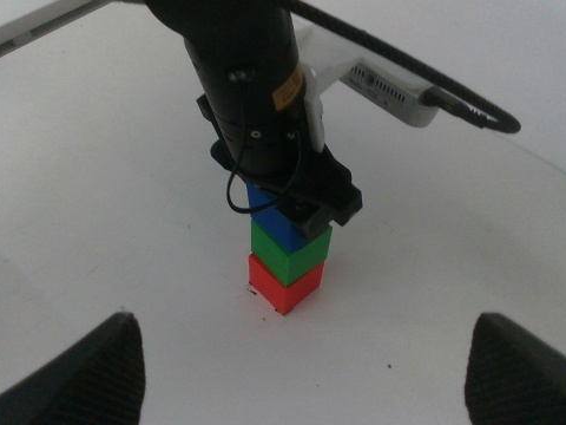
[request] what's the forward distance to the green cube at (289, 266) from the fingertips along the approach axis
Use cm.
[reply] Roughly 29.7 centimetres
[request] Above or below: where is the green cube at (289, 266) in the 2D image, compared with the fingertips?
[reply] Above
